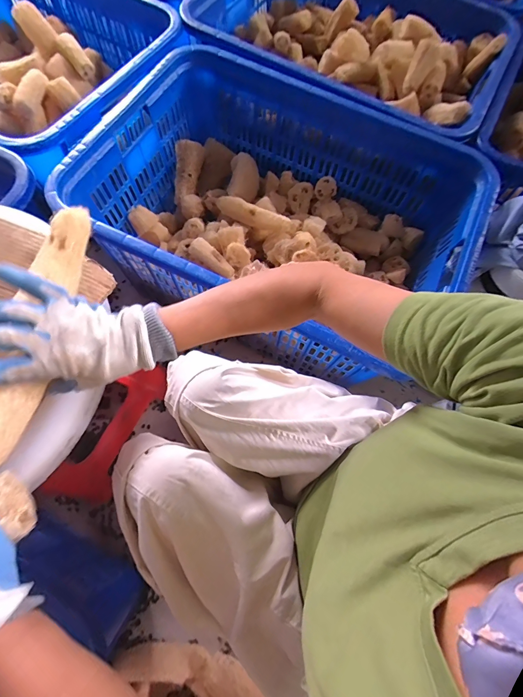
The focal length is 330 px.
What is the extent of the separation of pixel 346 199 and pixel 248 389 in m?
0.732

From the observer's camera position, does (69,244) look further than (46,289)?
Yes

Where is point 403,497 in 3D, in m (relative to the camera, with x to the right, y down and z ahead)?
(0.113, 0.119, 0.263)

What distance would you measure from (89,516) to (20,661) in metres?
0.631

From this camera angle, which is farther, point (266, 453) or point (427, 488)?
point (266, 453)

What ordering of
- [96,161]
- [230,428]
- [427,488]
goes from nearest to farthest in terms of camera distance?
[427,488]
[230,428]
[96,161]

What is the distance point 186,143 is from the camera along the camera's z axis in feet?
2.902

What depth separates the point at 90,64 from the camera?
2.940ft

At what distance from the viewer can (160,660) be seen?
67.9 centimetres

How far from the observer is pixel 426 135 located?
0.732m

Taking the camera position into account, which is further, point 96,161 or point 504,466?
point 96,161

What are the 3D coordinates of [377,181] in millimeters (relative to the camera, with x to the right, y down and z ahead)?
(310, -445, 877)

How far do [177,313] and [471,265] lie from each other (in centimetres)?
59.6

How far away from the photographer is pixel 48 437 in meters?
0.389

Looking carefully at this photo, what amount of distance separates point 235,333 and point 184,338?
5.8 centimetres

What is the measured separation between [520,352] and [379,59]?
112.1 cm

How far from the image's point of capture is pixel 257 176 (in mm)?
919

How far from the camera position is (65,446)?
0.407m

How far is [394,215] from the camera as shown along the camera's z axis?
0.887 meters

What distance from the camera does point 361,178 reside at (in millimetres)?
902

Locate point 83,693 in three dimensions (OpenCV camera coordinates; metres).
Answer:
(-0.146, 0.282, 0.269)

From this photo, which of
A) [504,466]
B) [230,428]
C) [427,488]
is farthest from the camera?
[230,428]

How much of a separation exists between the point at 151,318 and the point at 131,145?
0.642m
